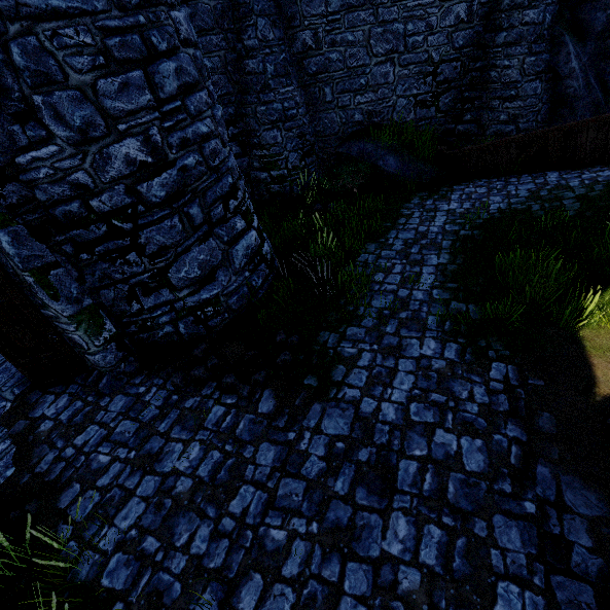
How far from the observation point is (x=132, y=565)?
3623 millimetres

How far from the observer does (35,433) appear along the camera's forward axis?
205 inches

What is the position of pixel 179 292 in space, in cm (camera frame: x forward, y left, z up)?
(598, 224, 22)

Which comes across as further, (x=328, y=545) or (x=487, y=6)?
(x=487, y=6)

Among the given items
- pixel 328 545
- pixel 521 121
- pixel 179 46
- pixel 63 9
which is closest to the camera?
pixel 328 545

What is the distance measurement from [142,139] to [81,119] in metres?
0.72

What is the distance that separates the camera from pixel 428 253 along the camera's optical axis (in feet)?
24.5

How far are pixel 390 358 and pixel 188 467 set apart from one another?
3274mm

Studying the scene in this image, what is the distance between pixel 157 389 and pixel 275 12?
35.1ft

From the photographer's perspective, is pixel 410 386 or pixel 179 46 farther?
pixel 179 46

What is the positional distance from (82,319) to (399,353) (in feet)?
16.3

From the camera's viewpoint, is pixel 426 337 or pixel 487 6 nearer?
pixel 426 337

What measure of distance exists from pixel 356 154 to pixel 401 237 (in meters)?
5.17

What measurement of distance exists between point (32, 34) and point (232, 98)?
6.89m

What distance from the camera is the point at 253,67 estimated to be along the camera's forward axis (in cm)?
970

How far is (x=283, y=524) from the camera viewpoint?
143 inches

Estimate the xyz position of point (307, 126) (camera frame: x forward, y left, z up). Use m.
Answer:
(10.84, -0.09, 5.88)

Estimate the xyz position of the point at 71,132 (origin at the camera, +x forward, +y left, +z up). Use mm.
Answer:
(4281, 2956, 2196)

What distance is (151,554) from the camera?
3667 millimetres

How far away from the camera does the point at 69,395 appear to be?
5685 millimetres

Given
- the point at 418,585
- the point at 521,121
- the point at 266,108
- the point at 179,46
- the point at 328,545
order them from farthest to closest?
the point at 521,121, the point at 266,108, the point at 179,46, the point at 328,545, the point at 418,585

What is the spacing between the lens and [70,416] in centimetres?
536

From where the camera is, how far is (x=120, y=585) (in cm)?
349
